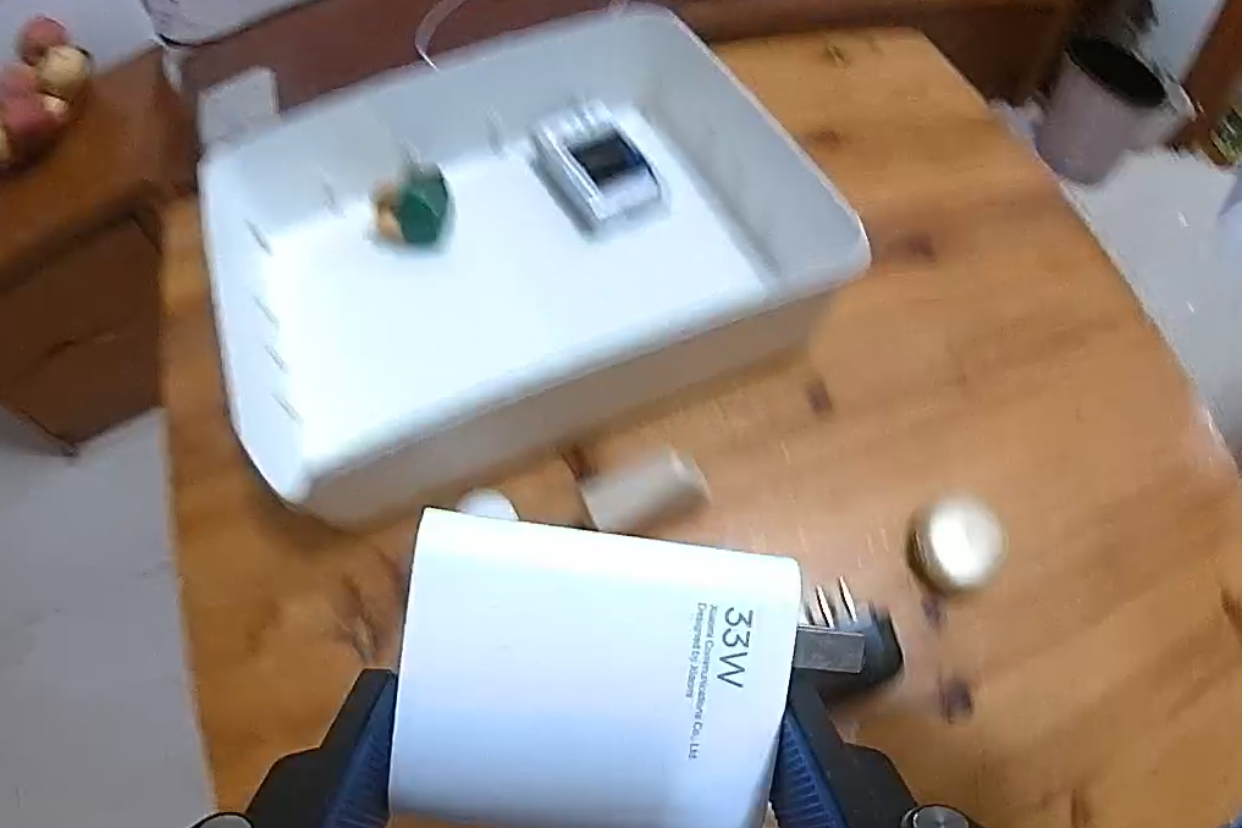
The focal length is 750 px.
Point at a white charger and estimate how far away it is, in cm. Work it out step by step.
Pixel: (583, 685)
Edge pixels: (401, 660), (781, 712)
Apparent size = √((781 - 401)² + (712 - 660)²) = 384 px
Actual size ≈ 5.7 cm
Depth = focal length · actual size / apparent size = 750 · 5.7 / 384 = 11.1 cm
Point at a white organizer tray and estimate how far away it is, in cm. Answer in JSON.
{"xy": [386, 376], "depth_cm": 41.9}
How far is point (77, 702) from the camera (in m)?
1.011
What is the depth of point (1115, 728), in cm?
31.7
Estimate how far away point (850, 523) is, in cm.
37.2
